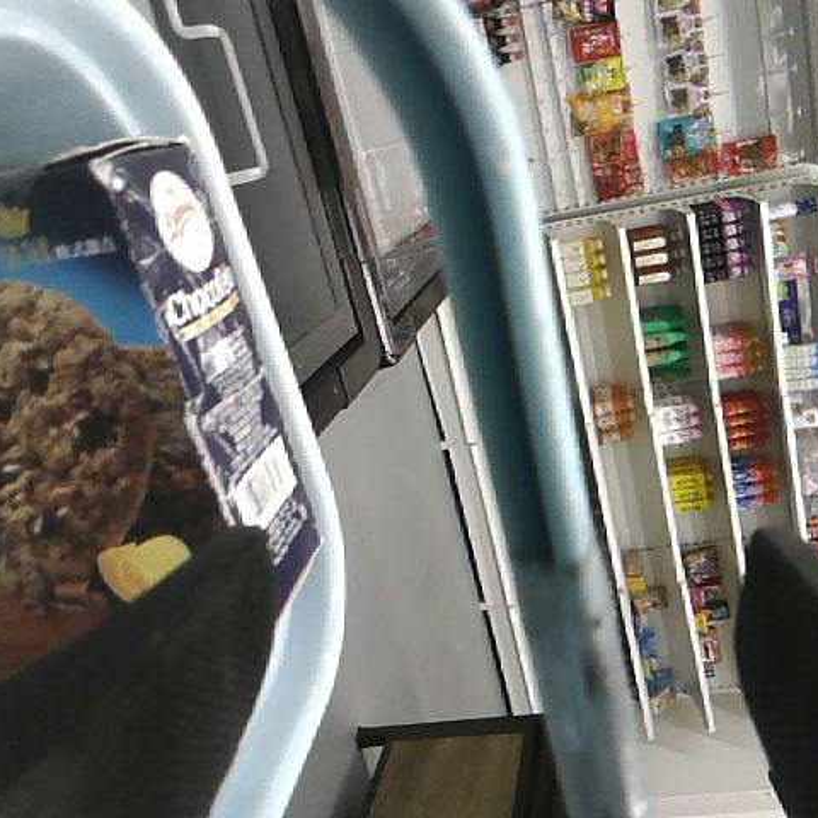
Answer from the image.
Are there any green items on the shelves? Yes, there are.
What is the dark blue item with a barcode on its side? A box of cookies
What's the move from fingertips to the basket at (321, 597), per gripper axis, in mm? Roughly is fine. 62 millimetres left, 98 millimetres down and 130 millimetres forward in the gripper frame.
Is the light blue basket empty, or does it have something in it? The light blue basket has a box in it.
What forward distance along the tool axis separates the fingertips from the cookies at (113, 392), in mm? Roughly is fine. Roughly 93 millimetres ahead of the tips.
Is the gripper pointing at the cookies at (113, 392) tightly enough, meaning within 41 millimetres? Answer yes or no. No
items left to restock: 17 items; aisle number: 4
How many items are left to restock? There are 17 items left to restock.
